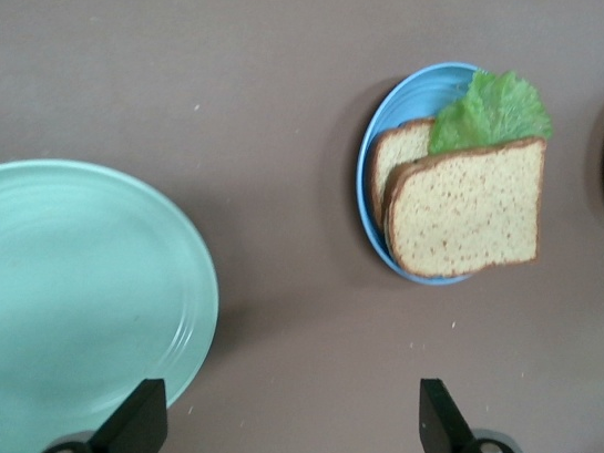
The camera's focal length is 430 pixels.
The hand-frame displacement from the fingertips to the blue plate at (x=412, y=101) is 3.5 inches right, 6.0 inches up and 8.9 inches forward.
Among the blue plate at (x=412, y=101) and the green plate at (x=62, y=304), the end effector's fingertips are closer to the green plate.
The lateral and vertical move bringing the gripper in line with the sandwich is 5.3 inches right and 2.3 inches up.
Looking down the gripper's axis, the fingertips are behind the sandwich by 8.1 inches.
